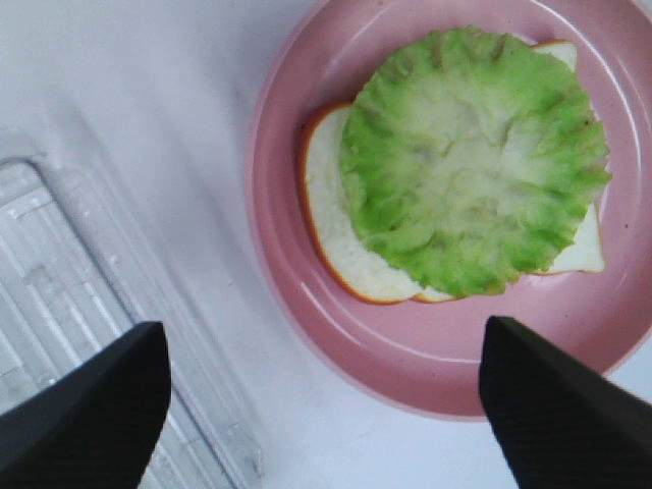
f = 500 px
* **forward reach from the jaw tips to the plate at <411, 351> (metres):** 0.11
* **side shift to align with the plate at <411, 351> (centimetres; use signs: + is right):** 4
